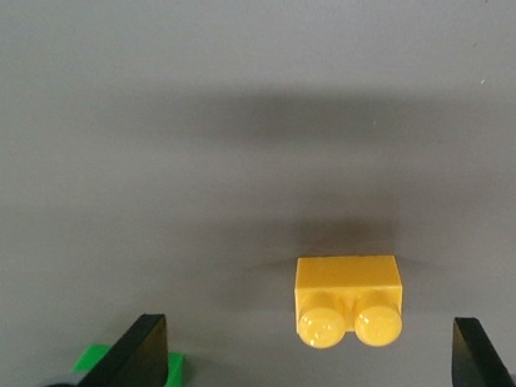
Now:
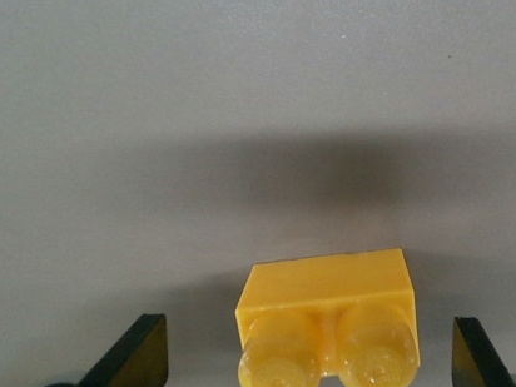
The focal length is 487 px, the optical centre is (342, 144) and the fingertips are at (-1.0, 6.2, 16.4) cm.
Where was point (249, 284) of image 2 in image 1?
[299, 271]
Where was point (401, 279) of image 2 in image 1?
[393, 277]
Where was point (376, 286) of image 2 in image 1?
[377, 280]
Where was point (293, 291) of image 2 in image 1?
[327, 279]
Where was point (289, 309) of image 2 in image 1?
[325, 291]
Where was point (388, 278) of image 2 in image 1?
[385, 276]
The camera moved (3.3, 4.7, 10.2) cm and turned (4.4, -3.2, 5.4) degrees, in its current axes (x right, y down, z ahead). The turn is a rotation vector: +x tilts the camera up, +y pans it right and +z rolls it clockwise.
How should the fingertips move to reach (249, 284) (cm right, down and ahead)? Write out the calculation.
Match in image 1: (299, 271)
Lens distortion: small
Without the rotation = (299, 271) rotated by (-4.4, 3.2, -5.4) degrees = (340, 314)
Shift in x = 340 - 249 = 91 px
Pixels from centre = 340 - 342 = -2 px
Depth = (focal length * move right - pixels from centre * move ahead) / shift = (487 * 3.3 - (-2) * 10.2) / 91 = (1607.1 - (-20.4)) / 91 = 1627.5 / 91 = 17.9 cm
Right of the camera = (x - centre x) * depth / focal length = (249 - 342) * 17.9 / 487 = -3.4 cm
Down from the camera = (y - centre y) * depth / focal length = (284 - 144) * 17.9 / 487 = 5.1 cm
From the fingertips = (right, down, depth) - fingertips = (-3.4, 5.1, 17.9) - (-1.0, 6.2, 16.4) = (-2.4, -1.1, 1.5) cm
Between the fingers? no
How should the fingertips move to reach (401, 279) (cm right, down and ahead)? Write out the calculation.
Match in image 1: (393, 277)
Lens distortion: small
Without the rotation = (393, 277) rotated by (-4.4, 3.2, -5.4) degrees = (437, 312)
Shift in x = 437 - 401 = 36 px
Pixels from centre = 437 - 342 = 95 px
Depth = (focal length * move right - pixels from centre * move ahead) / shift = (487 * 3.3 - 95 * 10.2) / 36 = (1607.1 - 969) / 36 = 638.1 / 36 = 17.7 cm
Right of the camera = (x - centre x) * depth / focal length = (401 - 342) * 17.7 / 487 = 2.1 cm
Down from the camera = (y - centre y) * depth / focal length = (279 - 144) * 17.7 / 487 = 4.9 cm
From the fingertips = (right, down, depth) - fingertips = (2.1, 4.9, 17.7) - (-1.0, 6.2, 16.4) = (3.1, -1.3, 1.3) cm
Between the fingers? maybe
